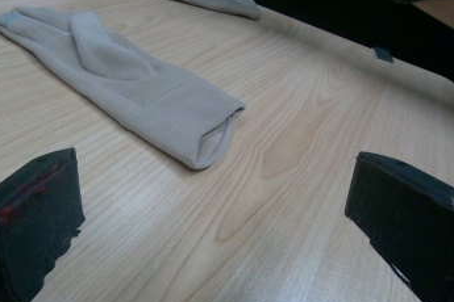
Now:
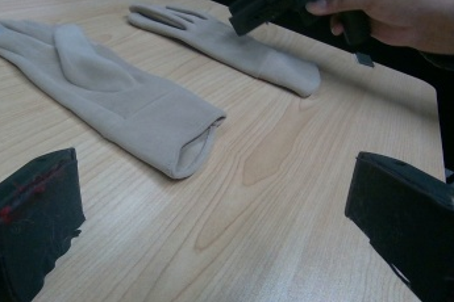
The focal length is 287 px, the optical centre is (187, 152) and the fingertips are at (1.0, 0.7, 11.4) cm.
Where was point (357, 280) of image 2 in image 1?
[382, 277]
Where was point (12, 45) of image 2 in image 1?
[28, 32]
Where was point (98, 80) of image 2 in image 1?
[115, 68]
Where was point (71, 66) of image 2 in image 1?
[88, 53]
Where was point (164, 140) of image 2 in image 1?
[183, 130]
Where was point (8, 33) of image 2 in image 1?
[24, 20]
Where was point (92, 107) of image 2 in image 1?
[110, 95]
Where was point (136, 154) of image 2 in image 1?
[154, 143]
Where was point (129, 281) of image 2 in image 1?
[150, 271]
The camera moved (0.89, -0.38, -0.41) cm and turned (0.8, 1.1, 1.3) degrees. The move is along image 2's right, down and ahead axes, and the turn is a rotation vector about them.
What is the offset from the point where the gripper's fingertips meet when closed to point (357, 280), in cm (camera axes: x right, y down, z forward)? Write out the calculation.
Same point in image 1: (382, 277)
Lens distortion: small
With the camera's turn undone = (382, 277) rotated by (-0.8, -1.1, -1.3) degrees = (378, 276)
Shift in x = 378 - 357 = 21 px
Pixels from centre = 378 - 187 = 191 px
Depth = (focal length * move right - pixels from centre * move ahead) / shift = (287 * 0.89 - 191 * (-0.41)) / 21 = (255.43 - (-78.31)) / 21 = 333.74 / 21 = 15.9 cm
Right of the camera ~ 9.6 cm
Down from the camera ~ 7.2 cm
Offset = (right, down, depth) - fingertips = (9.6, 7.2, 15.9) - (1.0, 0.7, 11.4) = (8.6, 6.5, 4.5) cm
Between the fingers? no
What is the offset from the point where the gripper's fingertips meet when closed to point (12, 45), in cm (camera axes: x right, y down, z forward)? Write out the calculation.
Same point in image 1: (28, 32)
Lens distortion: small
With the camera's turn undone = (28, 32) rotated by (-0.8, -1.1, -1.3) degrees = (19, 39)
Shift in x = 19 - 12 = 7 px, too small to triangulate
Depth by eye ~ 24.9 cm
Right of the camera ~ -15.3 cm
Down from the camera ~ -9.5 cm
Offset = (right, down, depth) - fingertips = (-15.3, -9.5, 24.9) - (1.0, 0.7, 11.4) = (-16.3, -10.2, 13.5) cm
Between the fingers? no
